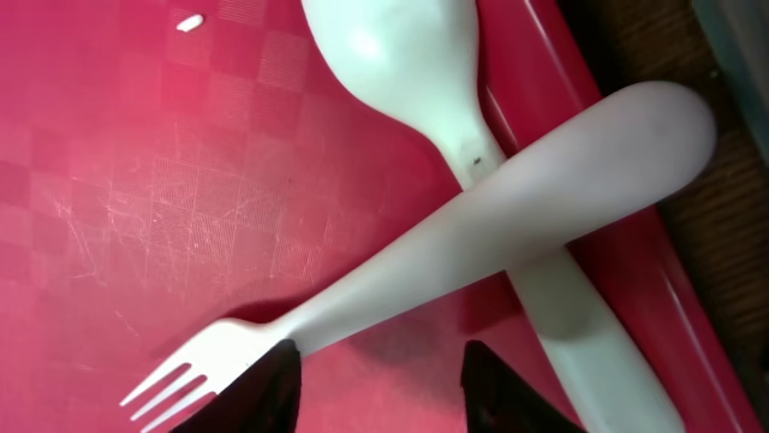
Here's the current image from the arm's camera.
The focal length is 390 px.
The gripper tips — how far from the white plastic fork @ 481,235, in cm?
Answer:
Around 3.9 centimetres, I'd say.
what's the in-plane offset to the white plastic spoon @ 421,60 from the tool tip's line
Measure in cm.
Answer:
Approximately 0.9 centimetres to the right and 6.6 centimetres up.
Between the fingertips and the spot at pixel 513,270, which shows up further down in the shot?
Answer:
The fingertips are further down in the shot.
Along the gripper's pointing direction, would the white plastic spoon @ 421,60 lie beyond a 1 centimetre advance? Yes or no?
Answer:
Yes
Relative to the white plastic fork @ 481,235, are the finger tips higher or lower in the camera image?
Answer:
In the camera image, the finger tips appear lower than the white plastic fork @ 481,235.
